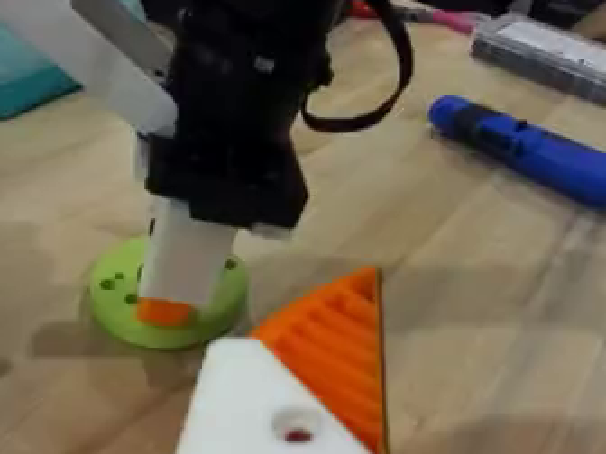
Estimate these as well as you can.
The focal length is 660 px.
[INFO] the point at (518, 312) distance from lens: 43 cm
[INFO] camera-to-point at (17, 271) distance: 42 cm
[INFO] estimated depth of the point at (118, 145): 55 cm
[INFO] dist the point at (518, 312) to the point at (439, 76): 41 cm
